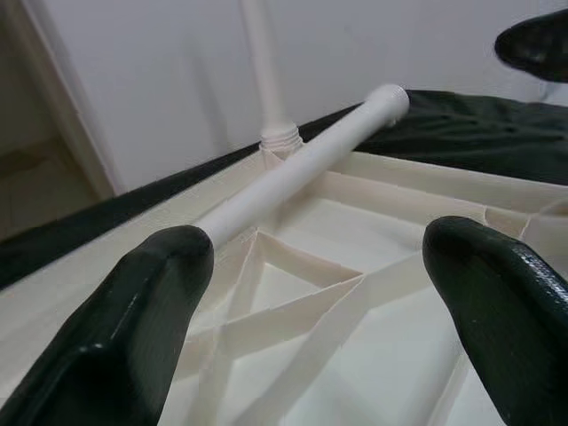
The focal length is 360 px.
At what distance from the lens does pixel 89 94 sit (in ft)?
1.782

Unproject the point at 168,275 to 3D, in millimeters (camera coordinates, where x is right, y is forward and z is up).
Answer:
(-24, 74, -13)

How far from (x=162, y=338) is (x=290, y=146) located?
35.9cm

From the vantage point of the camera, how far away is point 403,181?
1.125 ft

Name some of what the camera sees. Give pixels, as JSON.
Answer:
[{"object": "white wall", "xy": [161, 72]}]

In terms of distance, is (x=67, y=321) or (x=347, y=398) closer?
(x=67, y=321)

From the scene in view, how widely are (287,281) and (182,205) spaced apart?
0.130m

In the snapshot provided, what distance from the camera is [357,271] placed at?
26.7 cm

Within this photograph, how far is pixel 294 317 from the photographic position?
24.6cm

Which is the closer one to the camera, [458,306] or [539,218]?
[458,306]

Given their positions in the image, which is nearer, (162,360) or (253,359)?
(162,360)

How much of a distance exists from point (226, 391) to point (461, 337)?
0.172 metres

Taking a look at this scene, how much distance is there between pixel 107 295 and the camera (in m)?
0.064

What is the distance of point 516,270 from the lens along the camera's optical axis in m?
0.068

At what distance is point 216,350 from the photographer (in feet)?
0.779

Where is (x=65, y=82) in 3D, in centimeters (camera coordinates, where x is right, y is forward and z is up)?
(-32.7, 52.7, 19.2)

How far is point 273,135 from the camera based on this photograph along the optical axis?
1.353 feet

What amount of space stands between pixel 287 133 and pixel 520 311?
0.366 meters
